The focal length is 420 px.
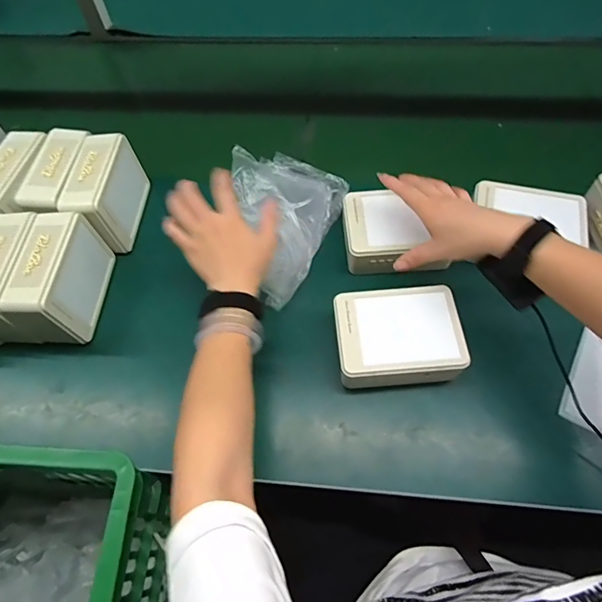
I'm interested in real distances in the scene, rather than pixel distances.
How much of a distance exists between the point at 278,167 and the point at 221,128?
168 millimetres

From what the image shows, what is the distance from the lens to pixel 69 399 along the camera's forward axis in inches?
20.08

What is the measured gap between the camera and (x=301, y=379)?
51.0 cm

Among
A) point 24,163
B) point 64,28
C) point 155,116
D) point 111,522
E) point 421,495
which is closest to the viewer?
point 111,522

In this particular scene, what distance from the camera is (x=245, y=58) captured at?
0.943 metres

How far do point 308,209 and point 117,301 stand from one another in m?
0.293

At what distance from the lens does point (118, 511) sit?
38.1 centimetres

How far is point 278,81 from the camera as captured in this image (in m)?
0.955

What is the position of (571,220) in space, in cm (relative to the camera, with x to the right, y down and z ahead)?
(34.2, -10.1, 53.0)

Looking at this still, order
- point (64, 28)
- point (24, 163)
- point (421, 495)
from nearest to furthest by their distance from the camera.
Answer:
point (421, 495) → point (24, 163) → point (64, 28)

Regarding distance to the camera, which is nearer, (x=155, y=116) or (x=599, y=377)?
(x=599, y=377)

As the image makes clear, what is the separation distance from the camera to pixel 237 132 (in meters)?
0.723

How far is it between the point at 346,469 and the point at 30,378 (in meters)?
0.404

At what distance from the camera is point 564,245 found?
39.4 centimetres

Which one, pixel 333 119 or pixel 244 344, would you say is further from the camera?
pixel 333 119

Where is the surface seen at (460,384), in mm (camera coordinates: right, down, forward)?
(188, 99, 495)

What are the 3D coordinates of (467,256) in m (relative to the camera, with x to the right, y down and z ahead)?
(0.175, -0.047, 0.440)

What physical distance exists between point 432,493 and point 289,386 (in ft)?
0.635

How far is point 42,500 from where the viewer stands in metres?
0.685

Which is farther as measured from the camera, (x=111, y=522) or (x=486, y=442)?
(x=486, y=442)

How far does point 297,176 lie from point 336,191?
2.41 inches

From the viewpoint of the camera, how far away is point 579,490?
44.7 cm

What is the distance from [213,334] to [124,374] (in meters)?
0.214
